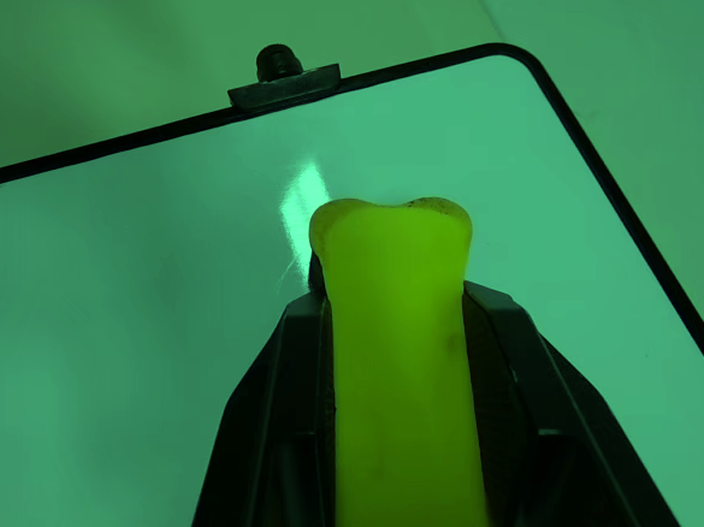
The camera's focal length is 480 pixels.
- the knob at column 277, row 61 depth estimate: 0.129 m.
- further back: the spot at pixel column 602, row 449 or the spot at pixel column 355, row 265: The spot at pixel column 355, row 265.
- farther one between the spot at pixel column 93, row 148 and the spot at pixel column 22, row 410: The spot at pixel column 93, row 148.
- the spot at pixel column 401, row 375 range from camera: 0.082 m.
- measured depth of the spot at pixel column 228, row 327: 0.112 m.
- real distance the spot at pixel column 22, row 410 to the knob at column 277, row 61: 0.105 m.
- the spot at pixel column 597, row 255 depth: 0.118 m.
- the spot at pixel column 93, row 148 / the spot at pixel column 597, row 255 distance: 0.132 m.
